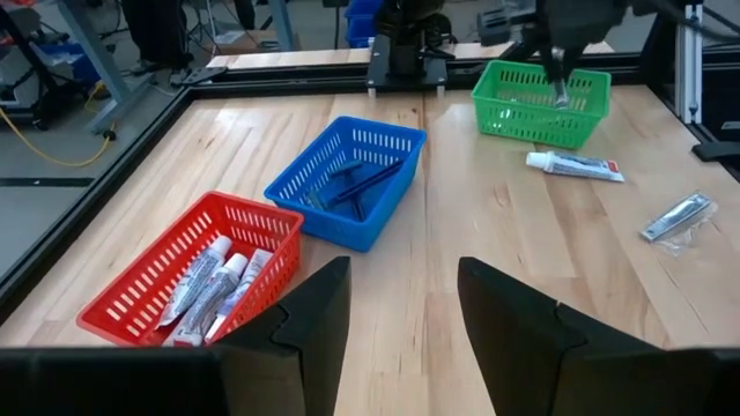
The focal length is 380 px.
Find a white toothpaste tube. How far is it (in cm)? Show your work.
Location: (561, 163)
Edge pixels: (526, 158), (620, 172)
Size in pixels = √((620 - 526)² + (172 - 158)²) = 95 px
True size ≈ 10.3 cm
Depth = focal length · true size / size in pixels = 380 · 10.3 / 95 = 41.2 cm
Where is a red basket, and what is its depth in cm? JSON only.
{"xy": [119, 317], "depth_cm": 29.5}
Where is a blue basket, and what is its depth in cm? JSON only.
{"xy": [374, 142], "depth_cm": 43.6}
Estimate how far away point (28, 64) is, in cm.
223.1
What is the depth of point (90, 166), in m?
1.994
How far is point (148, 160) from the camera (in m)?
0.506
